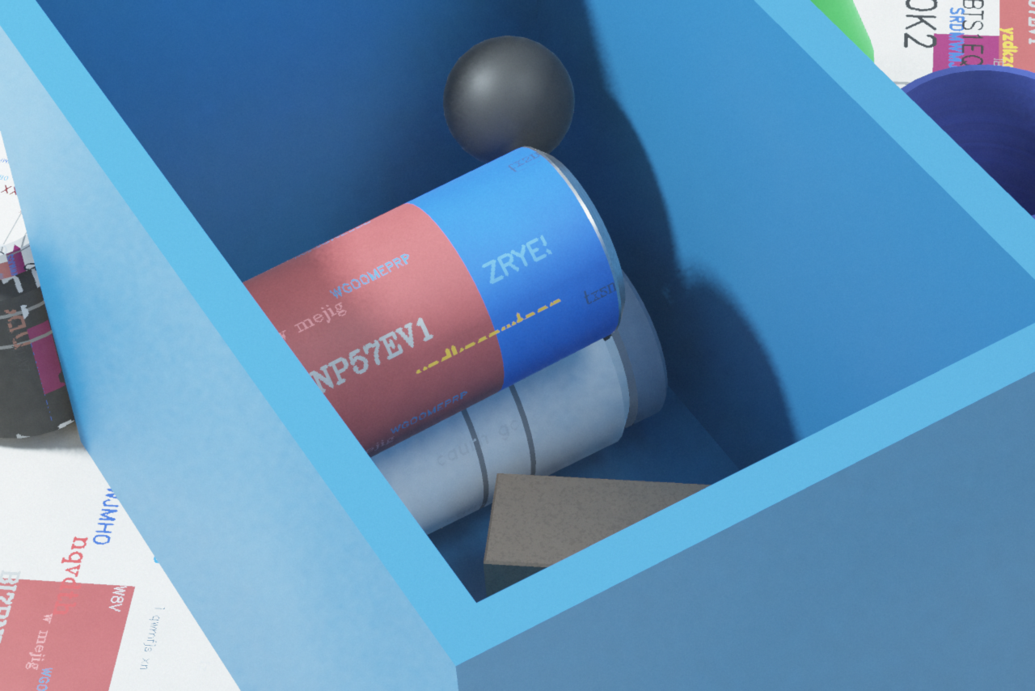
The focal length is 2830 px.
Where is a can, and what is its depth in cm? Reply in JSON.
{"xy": [449, 296], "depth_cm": 85.8}
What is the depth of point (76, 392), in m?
0.968
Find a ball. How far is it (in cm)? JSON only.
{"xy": [508, 98], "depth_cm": 90.2}
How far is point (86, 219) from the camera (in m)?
0.828
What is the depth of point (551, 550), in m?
0.901
